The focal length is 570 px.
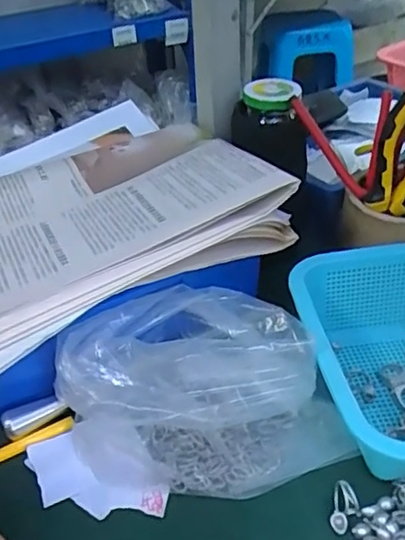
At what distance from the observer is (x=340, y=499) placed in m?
0.36

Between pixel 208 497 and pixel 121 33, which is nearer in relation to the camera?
pixel 208 497

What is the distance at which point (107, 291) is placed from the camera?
37.9 centimetres

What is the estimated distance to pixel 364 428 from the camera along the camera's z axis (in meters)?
0.34

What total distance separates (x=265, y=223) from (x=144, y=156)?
150mm

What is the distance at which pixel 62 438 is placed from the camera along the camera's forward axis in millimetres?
417

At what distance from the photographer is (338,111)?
0.69 m

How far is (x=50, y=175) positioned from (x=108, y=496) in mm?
278

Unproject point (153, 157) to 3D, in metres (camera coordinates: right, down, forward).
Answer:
(-0.044, -0.099, 0.508)

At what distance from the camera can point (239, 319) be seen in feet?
1.43

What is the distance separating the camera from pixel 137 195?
0.46 m

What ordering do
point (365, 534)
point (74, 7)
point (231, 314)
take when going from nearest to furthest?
point (365, 534) < point (231, 314) < point (74, 7)

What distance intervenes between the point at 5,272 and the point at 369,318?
295 mm

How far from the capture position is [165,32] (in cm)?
187.7

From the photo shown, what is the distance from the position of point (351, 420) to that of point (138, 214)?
21.6 centimetres

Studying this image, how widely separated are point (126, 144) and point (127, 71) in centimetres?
182.5

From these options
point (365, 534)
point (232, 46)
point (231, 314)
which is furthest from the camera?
point (232, 46)

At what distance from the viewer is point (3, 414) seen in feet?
1.35

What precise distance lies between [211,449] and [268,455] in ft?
0.13

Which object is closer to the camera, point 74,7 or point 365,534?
point 365,534

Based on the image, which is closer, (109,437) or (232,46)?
(109,437)

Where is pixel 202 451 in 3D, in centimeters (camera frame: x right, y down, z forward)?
(0.0, 12.9, 40.2)

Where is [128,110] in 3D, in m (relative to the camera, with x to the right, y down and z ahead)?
(-0.075, -0.160, 0.582)
